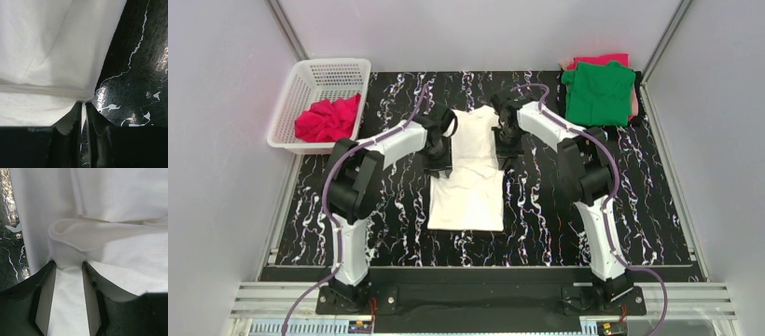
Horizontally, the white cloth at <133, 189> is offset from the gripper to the right.
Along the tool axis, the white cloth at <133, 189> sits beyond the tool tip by 2.0 centimeters.
